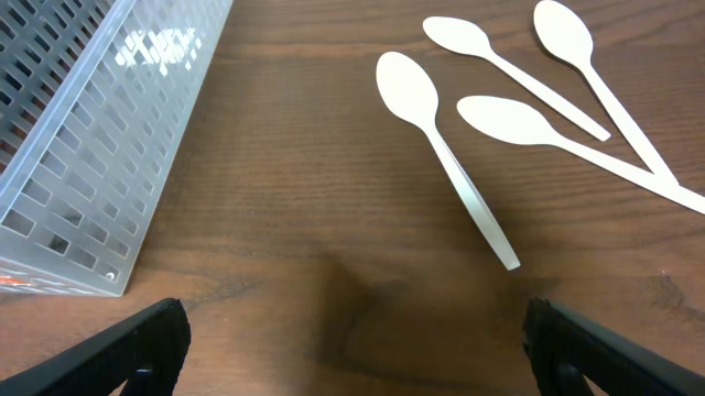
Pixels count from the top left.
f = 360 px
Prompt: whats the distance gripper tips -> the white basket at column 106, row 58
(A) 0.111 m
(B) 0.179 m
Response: (B)

